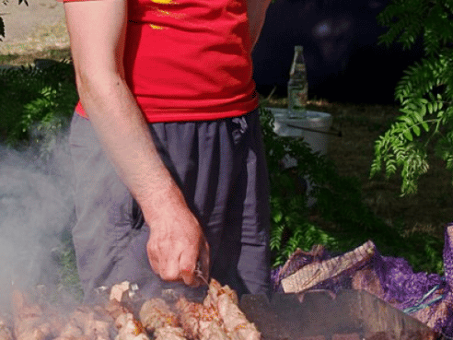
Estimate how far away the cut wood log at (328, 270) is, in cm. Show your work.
Edge pixels: (281, 288), (375, 246)
Actual size ≈ 36.0 cm
Apparent size = sqrt((375 - 281)^2 + (288 - 246)^2) = 103 px
Focal length ≈ 1170 px
Distance from the camera = focal length * actual size / apparent size = 1170 * 36.0 / 103 = 408.9 cm
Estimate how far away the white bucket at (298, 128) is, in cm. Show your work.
Edge pixels: (268, 108), (332, 137)
Actual size ≈ 37.6 cm
Apparent size = sqrt((332 - 268)^2 + (137 - 108)^2) = 70 px
Distance from the camera = focal length * actual size / apparent size = 1170 * 37.6 / 70 = 628.5 cm
